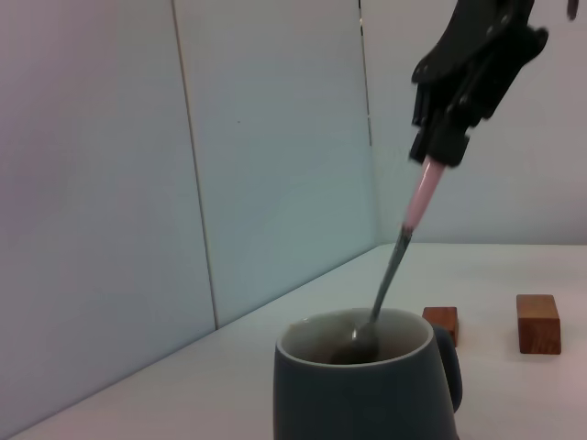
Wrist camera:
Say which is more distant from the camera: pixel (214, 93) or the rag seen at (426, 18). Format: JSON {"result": null}
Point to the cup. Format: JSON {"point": [353, 399]}
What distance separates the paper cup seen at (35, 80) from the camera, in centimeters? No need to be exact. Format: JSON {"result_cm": null}
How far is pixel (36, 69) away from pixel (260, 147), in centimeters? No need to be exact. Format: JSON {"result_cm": 25}
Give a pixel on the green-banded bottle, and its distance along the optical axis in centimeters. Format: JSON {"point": null, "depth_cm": null}
